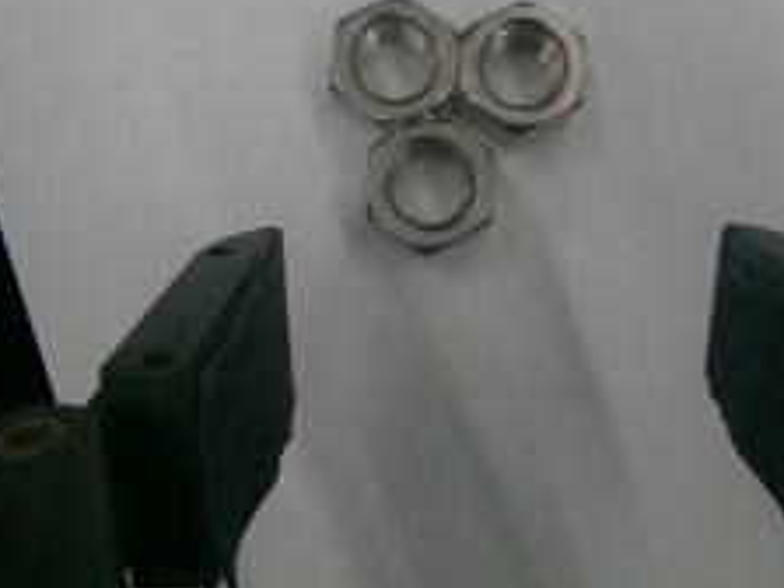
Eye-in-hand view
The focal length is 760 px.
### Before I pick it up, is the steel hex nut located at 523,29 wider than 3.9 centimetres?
No

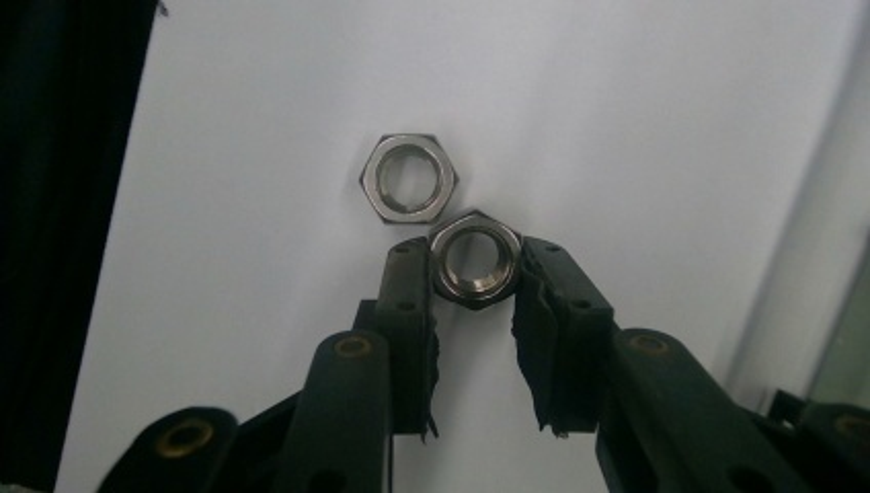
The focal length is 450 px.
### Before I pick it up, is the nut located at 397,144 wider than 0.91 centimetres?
Yes

